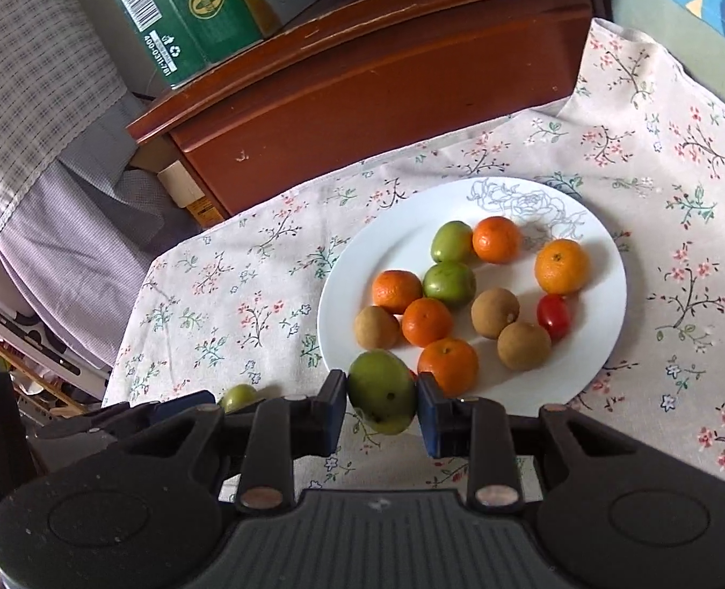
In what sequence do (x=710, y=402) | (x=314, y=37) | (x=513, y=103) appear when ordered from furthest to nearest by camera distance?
(x=513, y=103)
(x=314, y=37)
(x=710, y=402)

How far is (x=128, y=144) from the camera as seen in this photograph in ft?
1.755

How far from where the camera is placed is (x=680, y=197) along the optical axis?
0.215 meters

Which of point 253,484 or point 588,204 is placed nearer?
point 253,484

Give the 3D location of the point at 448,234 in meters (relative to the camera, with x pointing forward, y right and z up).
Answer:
(0.258, 0.057, 0.039)

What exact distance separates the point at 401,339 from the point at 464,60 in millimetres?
245

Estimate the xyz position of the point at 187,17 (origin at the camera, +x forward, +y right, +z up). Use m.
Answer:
(0.254, -0.151, 0.232)

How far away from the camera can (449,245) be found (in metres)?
0.256

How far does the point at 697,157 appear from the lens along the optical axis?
194mm

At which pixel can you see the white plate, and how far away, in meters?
[604, 259], 0.214 meters

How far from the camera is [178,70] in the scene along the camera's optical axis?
297 mm

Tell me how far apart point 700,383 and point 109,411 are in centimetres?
36.0

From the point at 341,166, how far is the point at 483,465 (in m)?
0.366

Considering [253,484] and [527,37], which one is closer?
[253,484]

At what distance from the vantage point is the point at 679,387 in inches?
6.22

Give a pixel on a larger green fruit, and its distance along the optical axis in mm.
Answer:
(381,390), 131 mm

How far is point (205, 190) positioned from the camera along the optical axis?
421 mm

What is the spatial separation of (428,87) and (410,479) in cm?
31.3

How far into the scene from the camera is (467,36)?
0.279 metres
